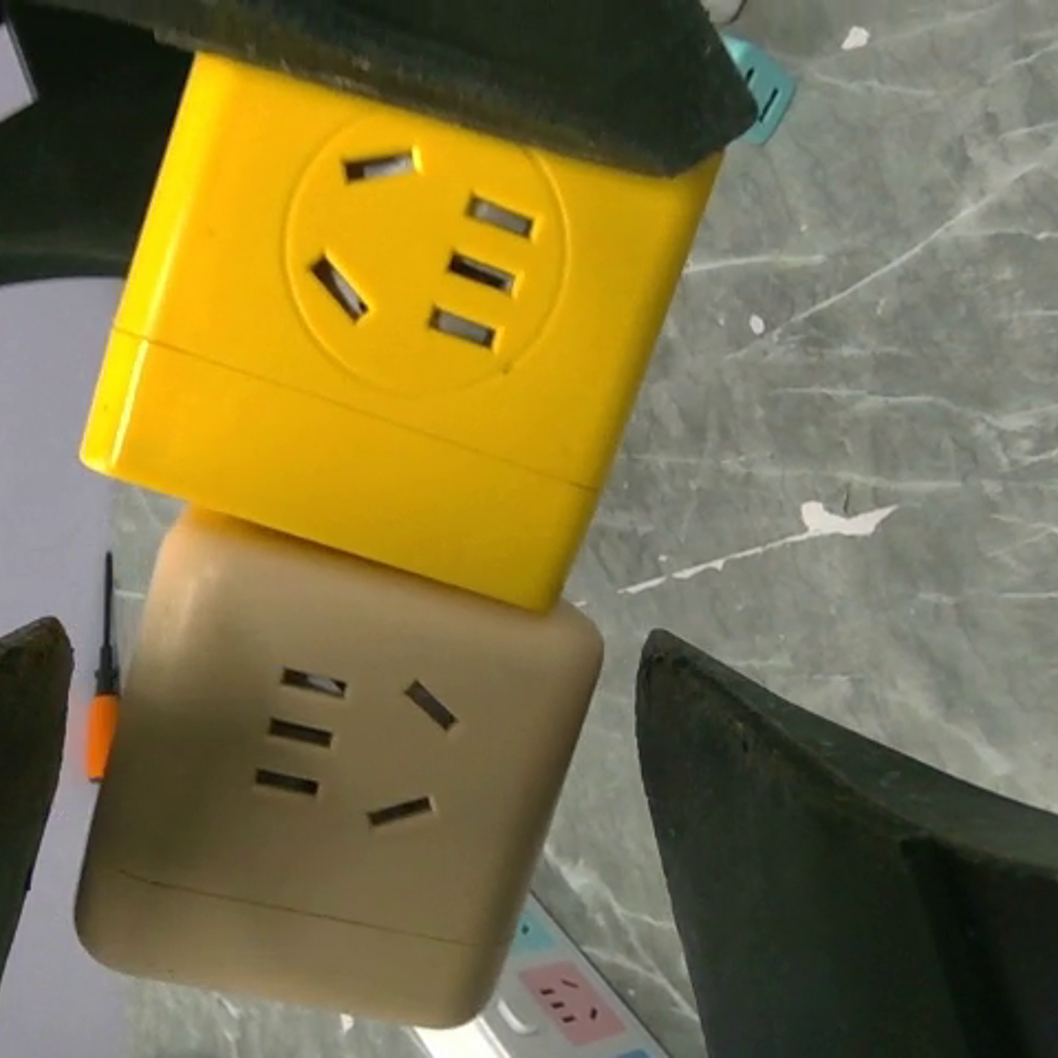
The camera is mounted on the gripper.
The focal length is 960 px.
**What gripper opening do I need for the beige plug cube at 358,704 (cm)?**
5.4 cm

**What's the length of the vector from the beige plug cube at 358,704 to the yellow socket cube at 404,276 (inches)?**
1.9 in

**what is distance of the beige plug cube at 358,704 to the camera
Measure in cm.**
11.2 cm

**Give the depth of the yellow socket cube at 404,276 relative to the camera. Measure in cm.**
10.3 cm

